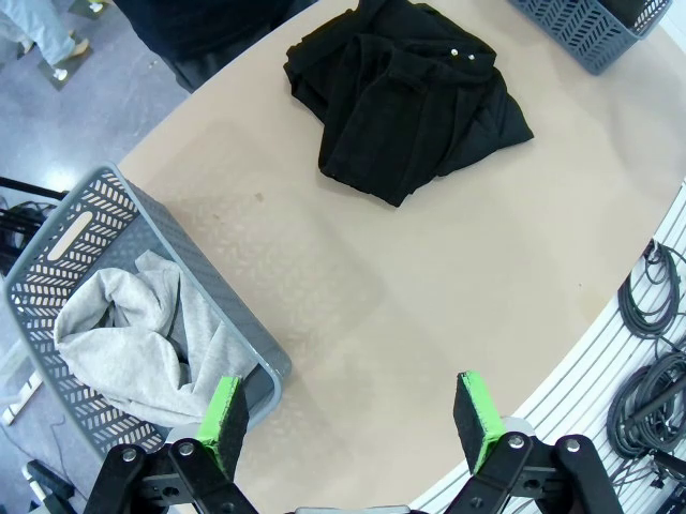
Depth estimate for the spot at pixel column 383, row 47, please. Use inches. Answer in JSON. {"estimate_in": 15.2}
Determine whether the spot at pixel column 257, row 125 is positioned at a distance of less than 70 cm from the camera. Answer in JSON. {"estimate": true}
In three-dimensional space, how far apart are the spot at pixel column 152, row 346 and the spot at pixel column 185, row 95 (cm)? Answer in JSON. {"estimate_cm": 139.1}
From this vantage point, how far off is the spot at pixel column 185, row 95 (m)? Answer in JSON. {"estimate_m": 1.437}
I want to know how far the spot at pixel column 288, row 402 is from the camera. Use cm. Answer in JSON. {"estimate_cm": 43.3}
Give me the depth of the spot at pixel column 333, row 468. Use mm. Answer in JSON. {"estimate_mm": 421}
